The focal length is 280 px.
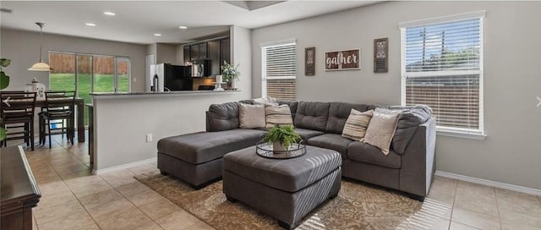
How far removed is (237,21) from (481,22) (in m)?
3.56

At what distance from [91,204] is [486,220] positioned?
3.55m

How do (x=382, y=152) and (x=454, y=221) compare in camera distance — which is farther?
(x=382, y=152)

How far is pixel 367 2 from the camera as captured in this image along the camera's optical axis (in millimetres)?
3883

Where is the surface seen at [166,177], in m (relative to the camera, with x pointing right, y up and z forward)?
(-1.28, -0.76, 3.42)

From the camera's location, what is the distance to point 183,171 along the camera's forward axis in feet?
10.2

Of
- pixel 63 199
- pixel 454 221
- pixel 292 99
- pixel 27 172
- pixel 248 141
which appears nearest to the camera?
pixel 27 172

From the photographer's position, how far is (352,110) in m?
3.71

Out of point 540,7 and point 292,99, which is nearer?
point 540,7

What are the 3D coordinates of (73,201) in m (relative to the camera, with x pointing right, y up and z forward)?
(-1.92, -0.84, 2.72)

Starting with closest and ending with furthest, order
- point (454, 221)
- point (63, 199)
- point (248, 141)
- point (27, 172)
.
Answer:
point (27, 172)
point (454, 221)
point (63, 199)
point (248, 141)

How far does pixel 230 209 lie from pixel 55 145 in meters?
4.52

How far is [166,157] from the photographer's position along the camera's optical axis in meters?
3.34

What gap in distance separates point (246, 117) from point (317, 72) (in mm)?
1455

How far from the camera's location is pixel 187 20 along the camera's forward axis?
4.98m

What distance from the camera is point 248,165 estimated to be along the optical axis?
2.44 m

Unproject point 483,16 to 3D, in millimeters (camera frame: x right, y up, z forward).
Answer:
(2365, 1096, 3107)

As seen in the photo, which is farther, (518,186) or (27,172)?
(518,186)

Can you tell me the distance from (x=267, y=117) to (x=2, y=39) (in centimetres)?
596

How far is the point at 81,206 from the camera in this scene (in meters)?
2.62

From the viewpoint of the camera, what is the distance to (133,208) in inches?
102

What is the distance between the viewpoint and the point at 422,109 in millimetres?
3141

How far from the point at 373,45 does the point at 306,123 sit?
4.81 feet
